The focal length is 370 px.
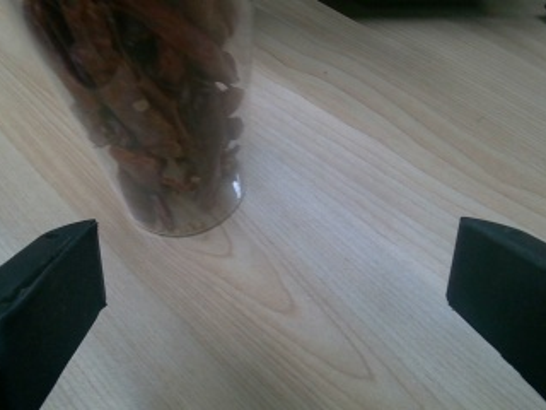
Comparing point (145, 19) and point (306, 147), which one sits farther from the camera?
point (306, 147)

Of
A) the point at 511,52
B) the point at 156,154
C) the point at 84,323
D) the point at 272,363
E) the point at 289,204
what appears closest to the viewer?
the point at 84,323

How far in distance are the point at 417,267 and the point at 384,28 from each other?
0.159 metres

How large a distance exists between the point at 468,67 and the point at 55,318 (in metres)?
0.253

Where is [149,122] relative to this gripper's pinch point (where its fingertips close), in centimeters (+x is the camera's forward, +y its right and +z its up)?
(-0.7, -3.5, 3.1)

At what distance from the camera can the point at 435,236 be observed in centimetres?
18.0

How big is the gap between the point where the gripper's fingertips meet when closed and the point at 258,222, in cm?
6.3

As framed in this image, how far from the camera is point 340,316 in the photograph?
15.9cm

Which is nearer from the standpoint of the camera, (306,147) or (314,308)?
(314,308)

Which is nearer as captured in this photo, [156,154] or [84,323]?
[84,323]

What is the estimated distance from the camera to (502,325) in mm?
78

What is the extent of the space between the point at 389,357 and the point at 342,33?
0.627 ft

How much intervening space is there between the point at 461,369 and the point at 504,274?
0.098 metres

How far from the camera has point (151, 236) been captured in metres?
0.167

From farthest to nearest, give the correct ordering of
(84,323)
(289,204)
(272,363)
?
1. (289,204)
2. (272,363)
3. (84,323)

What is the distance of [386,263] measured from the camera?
0.564 feet

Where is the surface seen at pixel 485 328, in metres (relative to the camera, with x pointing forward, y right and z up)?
(0.082, 0.045, -0.026)

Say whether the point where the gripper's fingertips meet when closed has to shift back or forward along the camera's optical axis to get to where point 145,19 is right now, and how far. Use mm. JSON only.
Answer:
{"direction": "back", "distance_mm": 32}

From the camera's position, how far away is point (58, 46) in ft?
0.275

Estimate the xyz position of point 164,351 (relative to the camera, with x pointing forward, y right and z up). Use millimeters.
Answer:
(146, -44, -59)

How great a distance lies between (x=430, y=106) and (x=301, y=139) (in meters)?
0.078

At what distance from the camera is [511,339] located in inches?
3.00

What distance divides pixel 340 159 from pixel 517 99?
11.5 centimetres

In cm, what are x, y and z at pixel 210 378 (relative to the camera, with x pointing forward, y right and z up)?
(14.3, -2.5, -6.8)

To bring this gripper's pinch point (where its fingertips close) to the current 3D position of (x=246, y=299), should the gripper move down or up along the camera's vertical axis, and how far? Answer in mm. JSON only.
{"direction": "down", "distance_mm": 34}

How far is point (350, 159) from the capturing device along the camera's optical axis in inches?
7.70

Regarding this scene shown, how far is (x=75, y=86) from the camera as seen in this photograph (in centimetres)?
9.4
